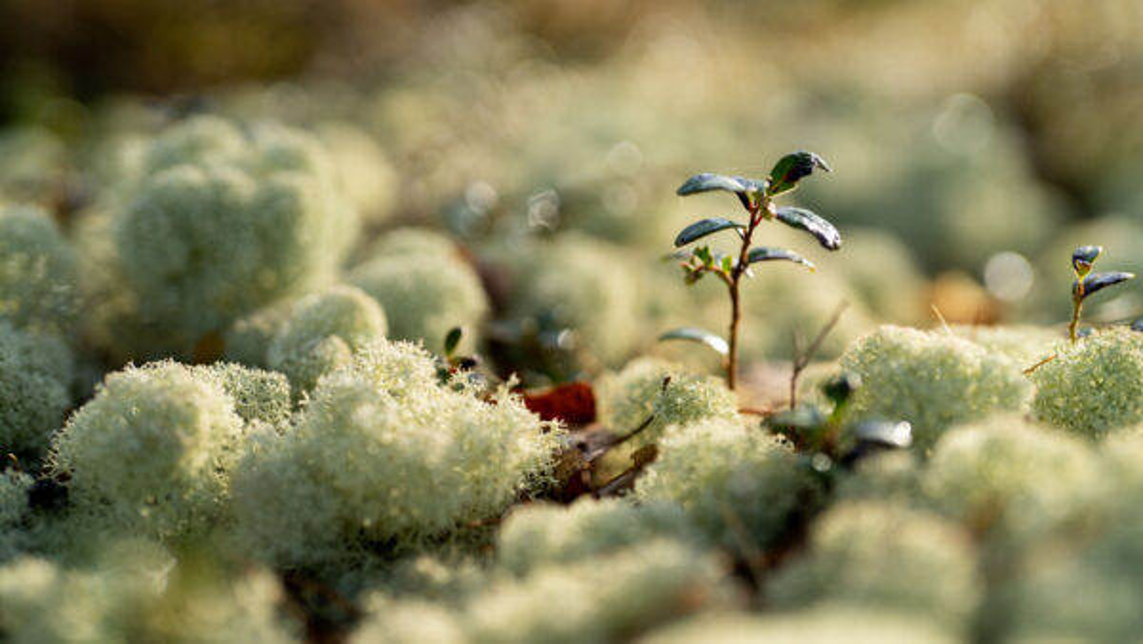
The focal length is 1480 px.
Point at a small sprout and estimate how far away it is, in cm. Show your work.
Pixel: (745, 233)
Endpoints: (694, 338), (793, 153)
Apparent size = √((793 - 694)² + (338 - 153)²) = 210 px
Physical size ≈ 3.7 cm
Distance = focal length · physical size / apparent size = 1480 · 3.7 / 210 = 26.1 cm
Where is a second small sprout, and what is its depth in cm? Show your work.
Pixel: (1088, 282)
Endpoints: (1071, 340), (1102, 246)
Apparent size = √((1102 - 1071)² + (340 - 246)²) = 99 px
Physical size ≈ 1.7 cm
Distance = focal length · physical size / apparent size = 1480 · 1.7 / 99 = 25.4 cm
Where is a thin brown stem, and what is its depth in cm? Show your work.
Pixel: (738, 296)
Endpoints: (726, 385), (753, 206)
Apparent size = √((753 - 726)² + (385 - 206)²) = 181 px
Physical size ≈ 3.3 cm
Distance = focal length · physical size / apparent size = 1480 · 3.3 / 181 = 27.0 cm
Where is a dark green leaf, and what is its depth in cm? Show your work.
Pixel: (703, 229)
Endpoints: (675, 239), (743, 225)
Apparent size = √((743 - 675)² + (239 - 225)²) = 69 px
Physical size ≈ 1.2 cm
Distance = focal length · physical size / apparent size = 1480 · 1.2 / 69 = 25.7 cm
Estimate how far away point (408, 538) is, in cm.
23.1
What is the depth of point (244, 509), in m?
0.227
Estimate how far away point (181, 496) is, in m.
0.230
